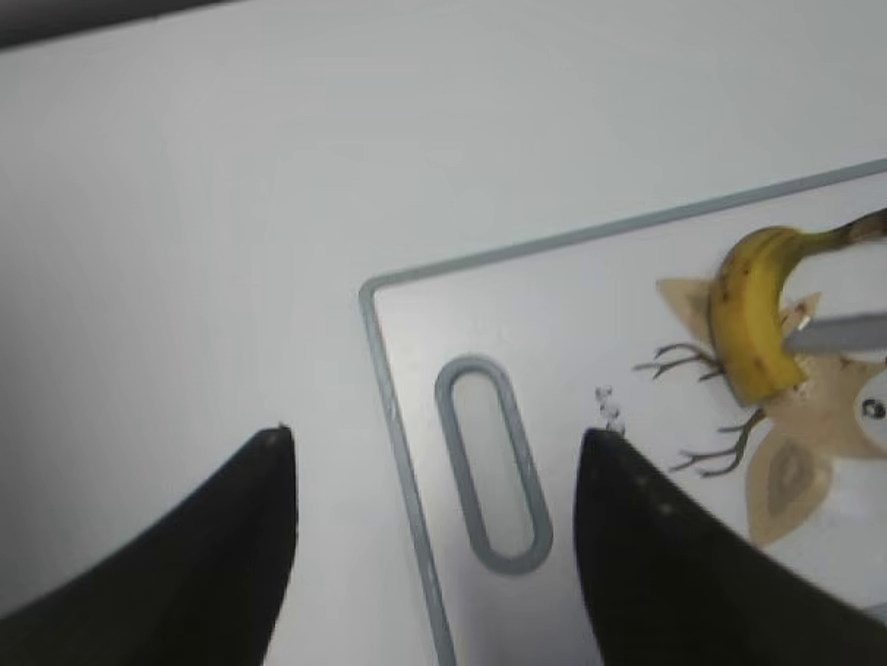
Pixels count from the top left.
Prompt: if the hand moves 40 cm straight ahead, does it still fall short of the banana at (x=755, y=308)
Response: No.

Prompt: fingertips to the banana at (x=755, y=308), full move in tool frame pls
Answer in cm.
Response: 15.8 to the right; 5.7 down; 22.4 forward

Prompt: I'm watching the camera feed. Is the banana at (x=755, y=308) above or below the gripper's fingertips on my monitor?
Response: Above.

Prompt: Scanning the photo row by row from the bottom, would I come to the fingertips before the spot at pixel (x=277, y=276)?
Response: Yes.

